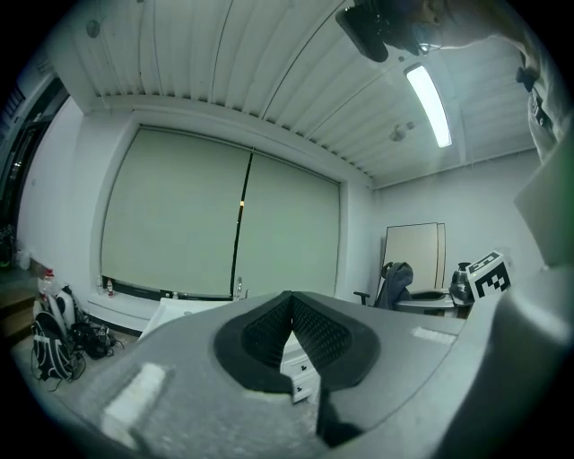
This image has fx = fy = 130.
Tell me the distance from the viewpoint to the point at (293, 104). [m] Format: JSON
Answer:
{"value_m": 1.29}
Where along the depth axis is the point at (374, 220), counting from the camera (m)? Format: JSON
Answer:
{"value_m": 2.67}
Estimate the distance from the camera to the point at (353, 295). [m] Format: JSON
Answer:
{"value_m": 2.09}
The point at (216, 316) is how far from the camera (m)? Format: JSON
Answer:
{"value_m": 0.07}
Need the closer of the point at (171, 154) and the point at (374, 247) to the camera. Format: JSON
Answer:
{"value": "point at (171, 154)"}
In the actual world, the point at (353, 295) is how far from the point at (171, 154) (m)? Format: JSON
Answer:
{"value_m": 3.40}
Give me the depth of the point at (375, 207). [m] Format: JSON
Answer:
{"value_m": 2.73}
Give the 3D distance separating the point at (374, 247) and the point at (293, 104). [m] Format: JSON
Answer:
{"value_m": 2.87}
